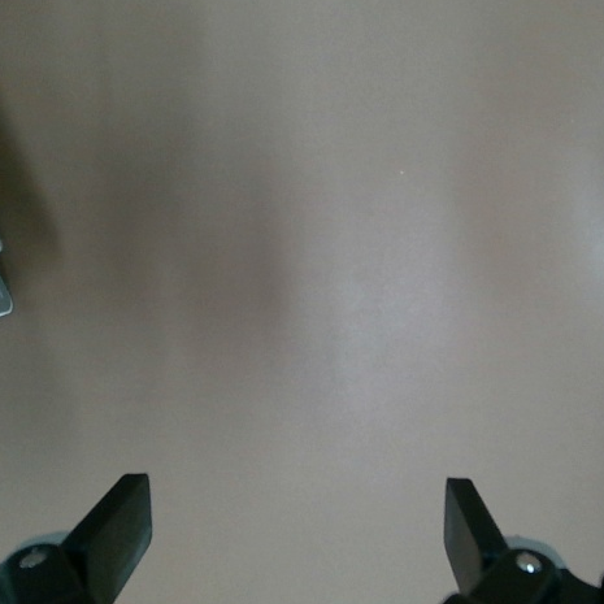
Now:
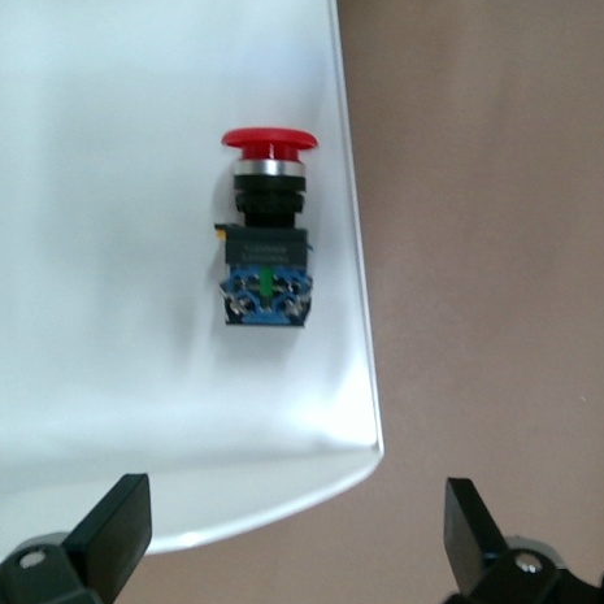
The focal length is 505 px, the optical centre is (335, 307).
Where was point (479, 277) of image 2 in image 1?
[275, 91]
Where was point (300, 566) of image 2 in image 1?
[204, 401]
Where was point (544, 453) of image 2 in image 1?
[384, 232]
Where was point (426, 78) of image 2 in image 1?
out of view
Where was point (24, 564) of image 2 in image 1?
on the gripper
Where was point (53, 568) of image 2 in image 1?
on the gripper
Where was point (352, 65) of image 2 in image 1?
out of view
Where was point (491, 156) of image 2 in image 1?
out of view
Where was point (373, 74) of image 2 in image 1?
out of view
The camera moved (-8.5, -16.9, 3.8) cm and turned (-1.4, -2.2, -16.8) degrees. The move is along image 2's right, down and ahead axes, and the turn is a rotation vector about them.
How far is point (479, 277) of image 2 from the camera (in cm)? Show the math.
Match in image 1: (275, 91)
Lens distortion: small
Without the rotation = (275, 91) rotated by (1.4, 2.2, 16.8) degrees = (361, 71)
Parallax in y = 71 − 277 = -206 px
Pixels from centre = 71 − 307 = -236 px
Depth = (focal length × move down − pixels from centre × move ahead) ÷ parallax = (505 × (-16.9) − (-236) × 3.8) ÷ (-206) = (-8534.5 − (-896.8)) ÷ (-206) = -7637.7 ÷ (-206) = 37.1 cm
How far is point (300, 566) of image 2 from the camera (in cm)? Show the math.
Match in image 1: (204, 401)
Lens distortion: small
Without the rotation = (204, 401) rotated by (1.4, 2.2, 16.8) degrees = (205, 349)
Parallax in y = 349 − 566 = -217 px
Pixels from centre = 349 − 307 = 42 px
Depth = (focal length × move down − pixels from centre × move ahead) ÷ parallax = (505 × (-16.9) − 42 × 3.8) ÷ (-217) = (-8534.5 − 159.6) ÷ (-217) = -8694.1 ÷ (-217) = 40.1 cm
